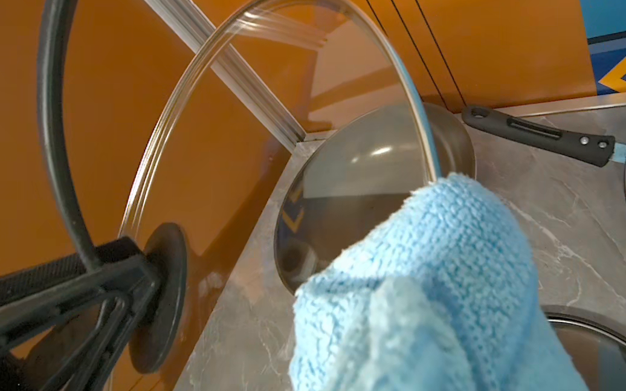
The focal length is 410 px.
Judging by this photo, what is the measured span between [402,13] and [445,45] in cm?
7.9

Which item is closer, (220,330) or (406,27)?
(406,27)

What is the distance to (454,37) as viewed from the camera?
1.818 ft

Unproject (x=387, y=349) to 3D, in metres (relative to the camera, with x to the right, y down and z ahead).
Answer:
(0.013, 0.023, 0.068)

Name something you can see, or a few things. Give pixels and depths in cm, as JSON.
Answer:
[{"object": "blue cloth", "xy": [420, 327], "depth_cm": 6.9}]

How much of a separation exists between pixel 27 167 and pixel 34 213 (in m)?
0.06

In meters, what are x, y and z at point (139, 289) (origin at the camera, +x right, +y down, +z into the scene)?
(-0.067, 0.034, 0.186)

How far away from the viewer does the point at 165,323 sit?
190 mm

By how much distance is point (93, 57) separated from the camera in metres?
0.67

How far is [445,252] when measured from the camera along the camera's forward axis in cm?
8.1

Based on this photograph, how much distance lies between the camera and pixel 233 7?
70.8 cm

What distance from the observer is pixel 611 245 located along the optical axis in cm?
39.8

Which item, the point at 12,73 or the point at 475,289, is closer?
the point at 475,289

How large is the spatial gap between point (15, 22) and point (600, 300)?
2.592ft

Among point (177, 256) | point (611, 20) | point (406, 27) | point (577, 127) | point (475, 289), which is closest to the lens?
point (475, 289)

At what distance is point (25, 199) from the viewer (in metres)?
0.63

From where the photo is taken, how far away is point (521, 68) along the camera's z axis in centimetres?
54.2

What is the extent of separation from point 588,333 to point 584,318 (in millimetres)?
18
